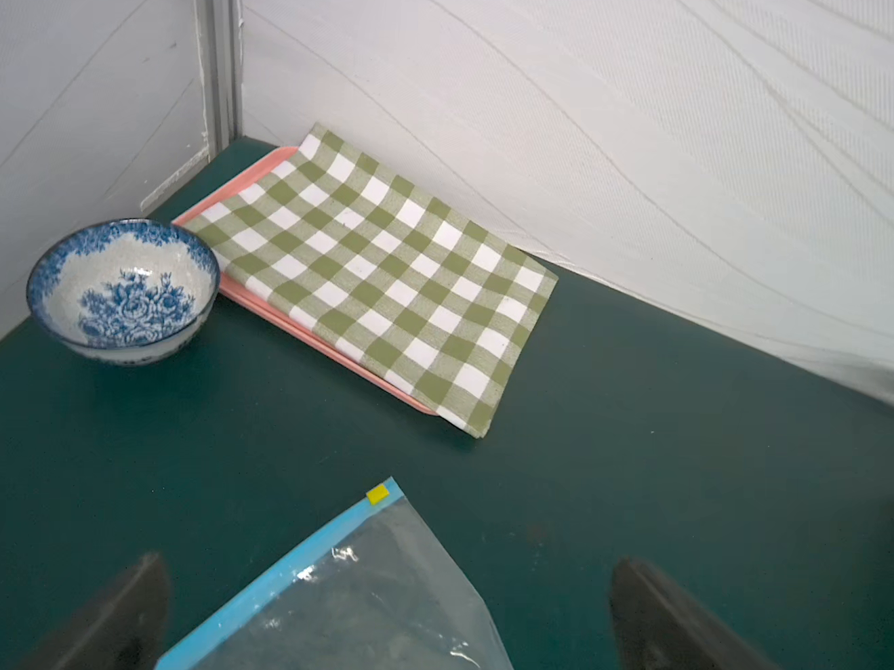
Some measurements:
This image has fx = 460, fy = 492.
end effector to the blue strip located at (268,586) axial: 11 centimeters
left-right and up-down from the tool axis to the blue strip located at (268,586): 7 centimeters left / 16 centimeters down
